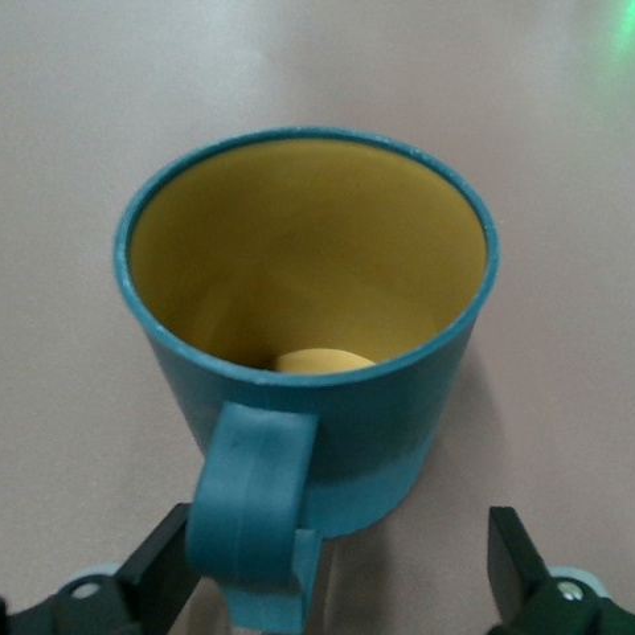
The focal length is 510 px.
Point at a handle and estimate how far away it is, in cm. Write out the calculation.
Position in the image: (245, 539)
Opposite edges: (191, 508), (297, 524)
Size in pixels = √((297 − 191)² + (524 − 508)²) = 107 px
Actual size ≈ 1.7 cm
Depth = focal length × actual size / size in pixels = 510 × 1.7 / 107 = 8.1 cm
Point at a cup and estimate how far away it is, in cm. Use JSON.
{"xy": [306, 270], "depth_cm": 17.0}
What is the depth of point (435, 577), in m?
0.154
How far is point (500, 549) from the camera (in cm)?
13.2
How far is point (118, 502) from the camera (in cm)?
16.0
